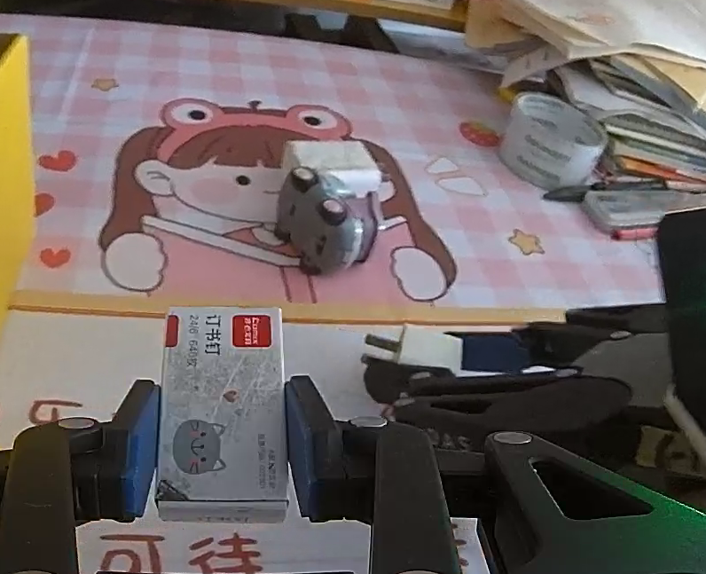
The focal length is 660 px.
How far back from the lens is the spot at pixel (407, 356)?
=> Close to 29.1cm.
At what distance from the camera does the spot at pixel (430, 357) appear?
=> The camera is 29.1cm from the spot at pixel (430, 357).
Say which is more distant from the camera: the spot at pixel (650, 87) or the spot at pixel (270, 566).
=> The spot at pixel (650, 87) sits farther back.
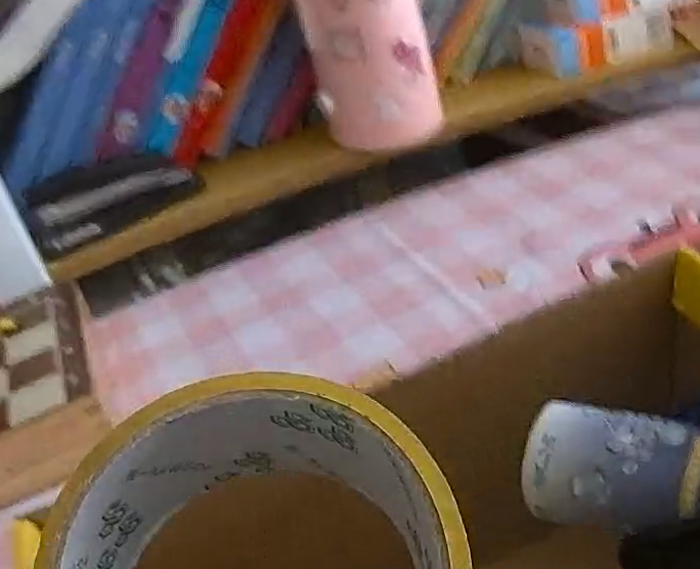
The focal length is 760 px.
How far back from the lens is the spot at pixel (382, 343)?
=> Close to 42.8cm.
At what distance from the camera does the spot at pixel (632, 45) appear?
=> The camera is 63.0cm from the spot at pixel (632, 45).
Say which is more distant from the camera: the spot at pixel (277, 418) or the spot at pixel (334, 534).
=> The spot at pixel (334, 534) sits farther back.
